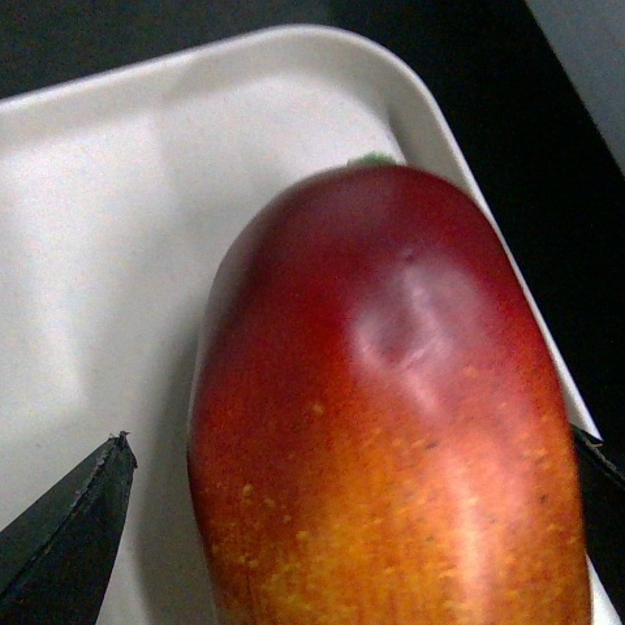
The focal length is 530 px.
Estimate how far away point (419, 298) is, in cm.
7.1
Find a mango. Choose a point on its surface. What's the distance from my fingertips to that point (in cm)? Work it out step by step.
Where the fingertips would meet: pixel (337, 442), depth ≈ 10.0 cm
Mango: pixel (386, 417), depth ≈ 6.7 cm
Forward = object depth − fingertip depth = 6.7 − 10.0 = -3.3 cm
Right of the fingertips ≈ 0.3 cm
Down from the fingertips ≈ -1.1 cm
Distance = √(forward² + right² + down²) = √((-3.3)² + 0.3² + (-1.1)²) = 3.5 cm
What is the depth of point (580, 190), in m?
0.13
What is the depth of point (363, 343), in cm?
6.9
